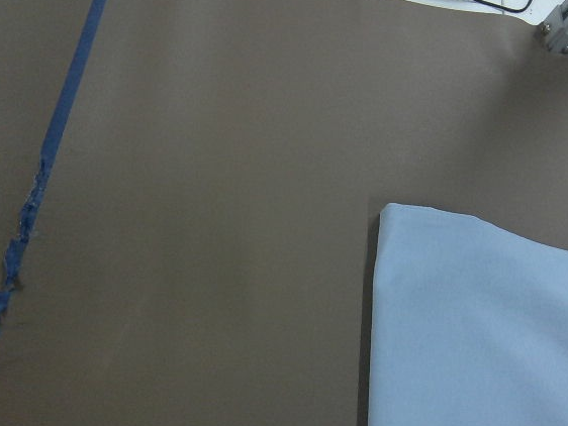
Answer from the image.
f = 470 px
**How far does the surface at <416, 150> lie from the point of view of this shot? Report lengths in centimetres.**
34.9

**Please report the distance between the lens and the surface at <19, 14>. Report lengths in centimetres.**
34.8

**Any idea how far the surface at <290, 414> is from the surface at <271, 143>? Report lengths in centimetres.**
17.8

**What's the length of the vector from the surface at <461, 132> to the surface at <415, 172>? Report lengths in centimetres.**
5.5

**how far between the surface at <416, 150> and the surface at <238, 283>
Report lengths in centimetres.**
16.6

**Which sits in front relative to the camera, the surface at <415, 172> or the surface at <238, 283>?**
surface at <238, 283>

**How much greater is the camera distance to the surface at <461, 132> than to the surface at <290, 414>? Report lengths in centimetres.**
9.3

